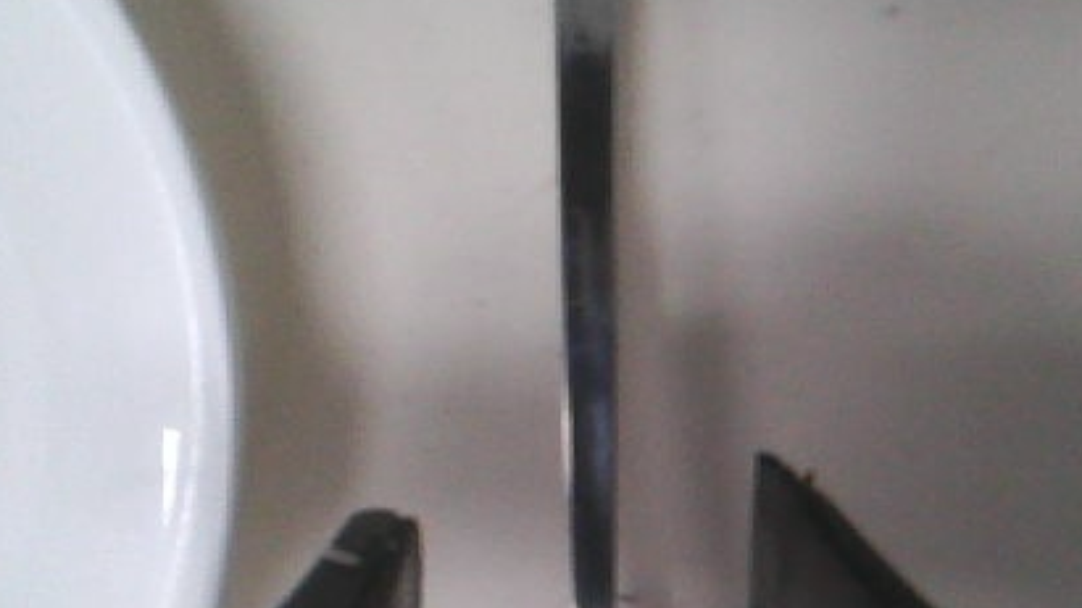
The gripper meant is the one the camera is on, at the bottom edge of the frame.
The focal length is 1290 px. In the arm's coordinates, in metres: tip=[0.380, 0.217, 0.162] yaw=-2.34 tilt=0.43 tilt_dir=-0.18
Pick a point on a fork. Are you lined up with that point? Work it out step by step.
Fork: pixel (583, 306)
Going straight down, the gripper lands at: (682, 506)
Offset right in the picture ≈ -0.011 m
Offset up in the picture ≈ 0.024 m
Picture right, in the arm's axes = (cos(yaw), sin(yaw)) = (cos(-2.34), sin(-2.34)) = (-0.696, -0.718)
Picture up, in the arm's axes = (-sin(yaw), cos(yaw)) = (0.718, -0.696)
Move = offset right × picture right + offset up × picture up = -0.011 × (-0.696, -0.718) + 0.024 × (0.718, -0.696) = (0.025, -0.009) m
Goal = tip + move = (0.380, 0.217) + (0.025, -0.009) = (0.405, 0.208) m
Length of the move = √(0.025² + (-0.009)²) = 0.027 m
Lined up (within 0.02 m)? 0.027 ≥ 0.02, so no
